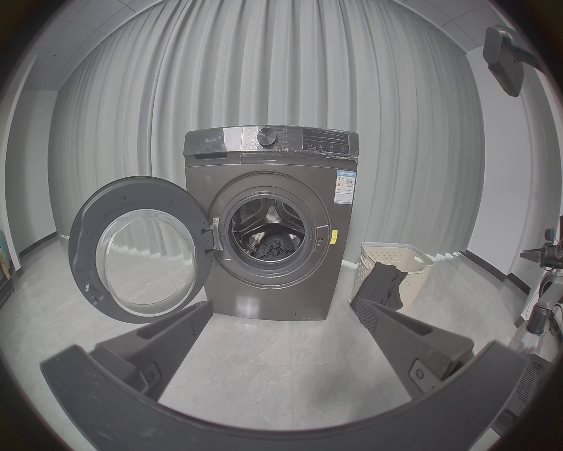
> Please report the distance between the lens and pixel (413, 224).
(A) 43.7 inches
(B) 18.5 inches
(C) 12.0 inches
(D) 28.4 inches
(A)
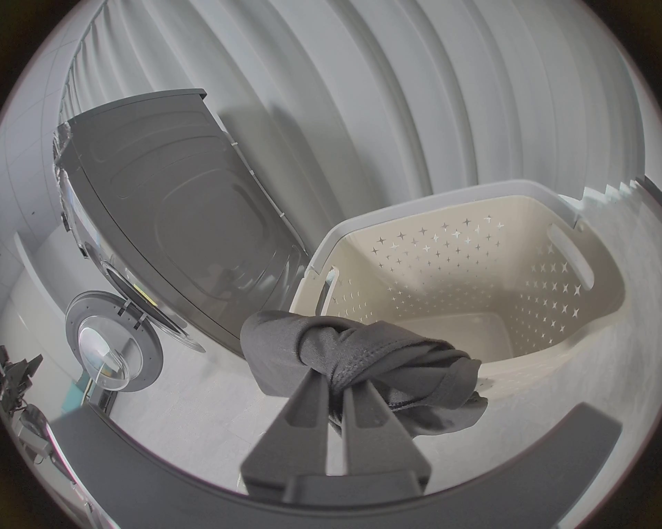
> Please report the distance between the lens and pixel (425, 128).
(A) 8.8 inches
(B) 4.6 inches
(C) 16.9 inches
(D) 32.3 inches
(C)
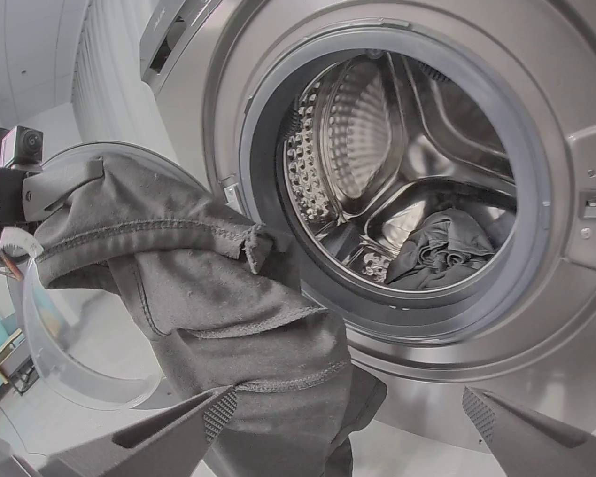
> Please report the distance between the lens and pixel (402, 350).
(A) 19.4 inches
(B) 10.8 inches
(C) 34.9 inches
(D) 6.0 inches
(B)
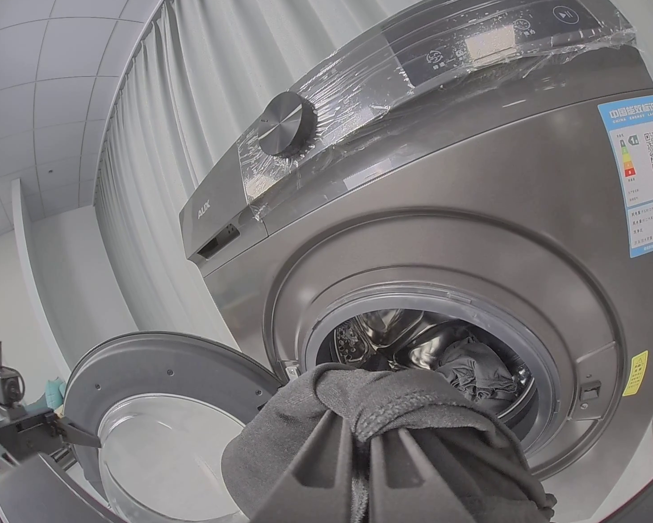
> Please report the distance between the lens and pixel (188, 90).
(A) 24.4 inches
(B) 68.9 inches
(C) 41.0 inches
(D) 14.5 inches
(C)
